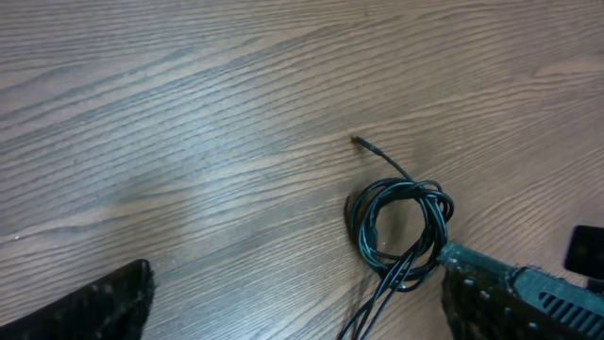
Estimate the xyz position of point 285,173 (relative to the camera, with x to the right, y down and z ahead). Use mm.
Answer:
(-18, 3, 322)

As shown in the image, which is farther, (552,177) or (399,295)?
(552,177)

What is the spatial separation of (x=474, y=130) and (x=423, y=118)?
0.306 ft

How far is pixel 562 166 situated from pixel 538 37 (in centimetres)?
21.8

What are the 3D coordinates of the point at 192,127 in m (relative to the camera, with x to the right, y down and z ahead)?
(-0.105, -0.041, 0.289)

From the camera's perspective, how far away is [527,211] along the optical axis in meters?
0.47

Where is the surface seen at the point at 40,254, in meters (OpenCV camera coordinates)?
(-0.209, 0.067, 0.241)

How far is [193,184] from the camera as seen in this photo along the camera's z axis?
28.7 centimetres

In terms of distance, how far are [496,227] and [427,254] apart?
0.469 ft

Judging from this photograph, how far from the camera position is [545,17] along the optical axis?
1.665 feet

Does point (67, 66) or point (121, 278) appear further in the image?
point (67, 66)

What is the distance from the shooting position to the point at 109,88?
0.27 m

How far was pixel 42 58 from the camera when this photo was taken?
0.25 metres

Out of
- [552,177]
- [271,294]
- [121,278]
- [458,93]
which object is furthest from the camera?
[552,177]

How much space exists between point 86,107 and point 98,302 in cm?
24.7

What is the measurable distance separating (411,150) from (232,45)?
0.24m

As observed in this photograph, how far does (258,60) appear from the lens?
316mm

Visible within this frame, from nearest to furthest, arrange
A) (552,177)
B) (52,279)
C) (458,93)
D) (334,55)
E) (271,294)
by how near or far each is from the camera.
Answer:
(52,279)
(271,294)
(334,55)
(458,93)
(552,177)

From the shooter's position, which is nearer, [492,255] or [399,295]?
[399,295]

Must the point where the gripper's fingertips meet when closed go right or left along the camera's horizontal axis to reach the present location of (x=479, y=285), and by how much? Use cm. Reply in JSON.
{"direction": "right", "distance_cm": 4.6}

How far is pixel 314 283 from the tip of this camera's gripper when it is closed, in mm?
250

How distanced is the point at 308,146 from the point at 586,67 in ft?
1.87

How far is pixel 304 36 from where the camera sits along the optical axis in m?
0.34

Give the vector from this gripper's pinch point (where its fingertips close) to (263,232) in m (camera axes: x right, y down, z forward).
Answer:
(-0.039, 0.029, 0.215)

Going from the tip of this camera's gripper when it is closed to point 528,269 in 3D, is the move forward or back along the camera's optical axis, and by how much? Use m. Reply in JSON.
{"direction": "forward", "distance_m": 0.091}

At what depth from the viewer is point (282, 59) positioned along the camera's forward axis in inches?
12.87

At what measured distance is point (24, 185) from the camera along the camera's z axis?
0.24 meters
